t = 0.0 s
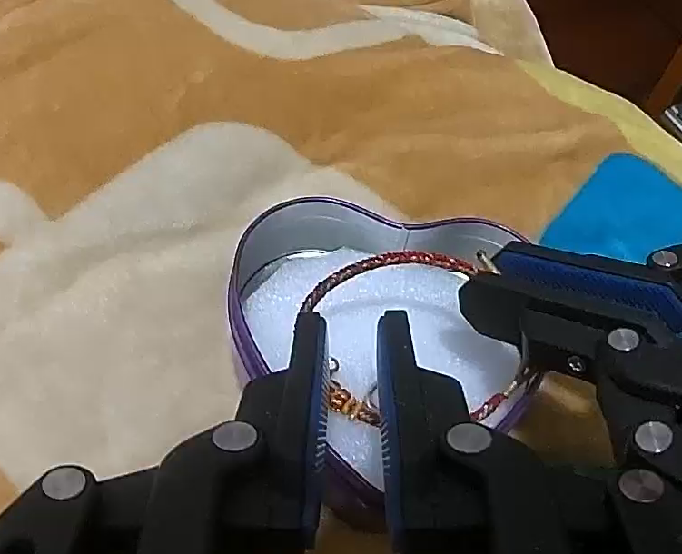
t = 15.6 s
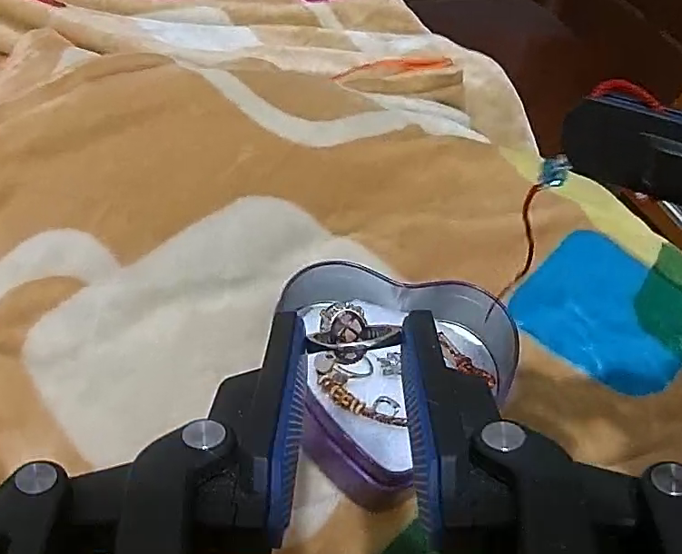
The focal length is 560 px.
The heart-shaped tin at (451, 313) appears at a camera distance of 246 millimeters.
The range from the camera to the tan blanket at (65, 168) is 251 millimeters.
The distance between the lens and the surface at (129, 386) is 216 millimeters.
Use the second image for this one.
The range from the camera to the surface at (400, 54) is 532 millimeters.
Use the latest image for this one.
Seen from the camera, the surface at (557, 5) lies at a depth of 1914 millimeters.
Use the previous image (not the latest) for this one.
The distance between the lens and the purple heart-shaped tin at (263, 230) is 175 millimeters.
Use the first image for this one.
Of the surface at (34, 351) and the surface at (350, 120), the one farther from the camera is the surface at (350, 120).
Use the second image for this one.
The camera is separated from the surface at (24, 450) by 185 millimeters.
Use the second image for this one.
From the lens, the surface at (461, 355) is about 236 millimeters away.
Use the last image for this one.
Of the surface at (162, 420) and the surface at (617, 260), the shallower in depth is the surface at (162, 420).
